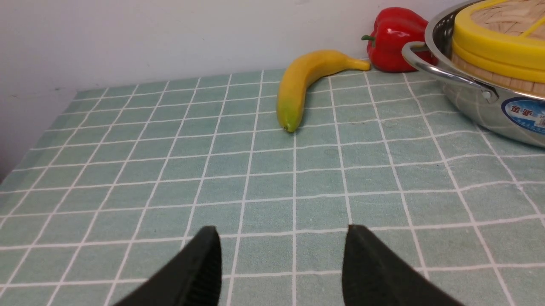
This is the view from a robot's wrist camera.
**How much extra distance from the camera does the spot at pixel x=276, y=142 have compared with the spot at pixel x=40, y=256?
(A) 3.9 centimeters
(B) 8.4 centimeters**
(B) 8.4 centimeters

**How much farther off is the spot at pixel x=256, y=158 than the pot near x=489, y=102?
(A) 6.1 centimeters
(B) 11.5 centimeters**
(A) 6.1 centimeters

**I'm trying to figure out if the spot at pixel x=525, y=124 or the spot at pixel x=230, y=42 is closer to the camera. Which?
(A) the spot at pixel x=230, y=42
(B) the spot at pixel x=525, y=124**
(B) the spot at pixel x=525, y=124

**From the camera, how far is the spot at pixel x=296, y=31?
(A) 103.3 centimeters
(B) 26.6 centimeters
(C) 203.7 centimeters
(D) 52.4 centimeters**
(D) 52.4 centimeters

